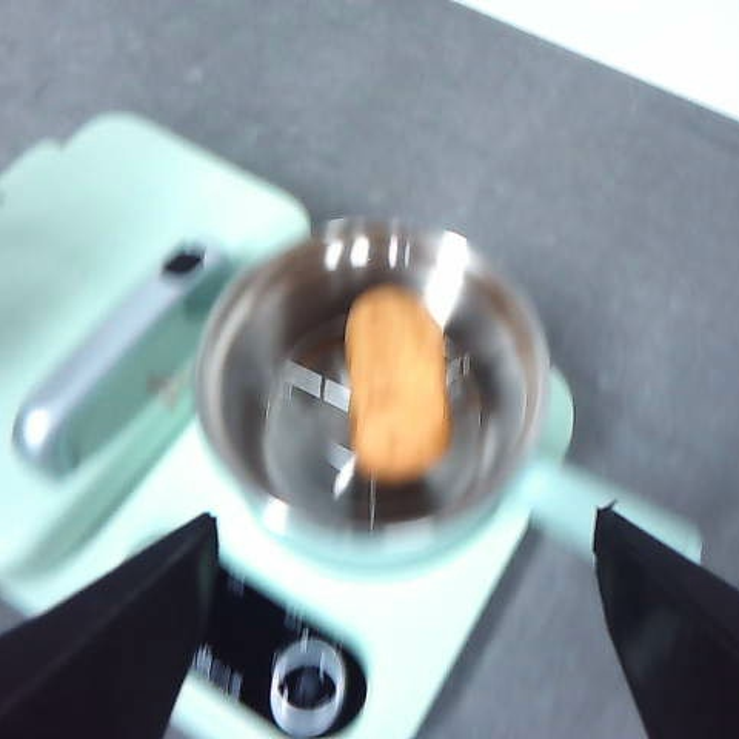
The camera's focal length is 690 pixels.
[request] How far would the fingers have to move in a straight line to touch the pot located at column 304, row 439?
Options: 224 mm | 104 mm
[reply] 224 mm
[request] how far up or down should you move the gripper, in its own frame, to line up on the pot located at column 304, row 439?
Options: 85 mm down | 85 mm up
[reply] 85 mm down
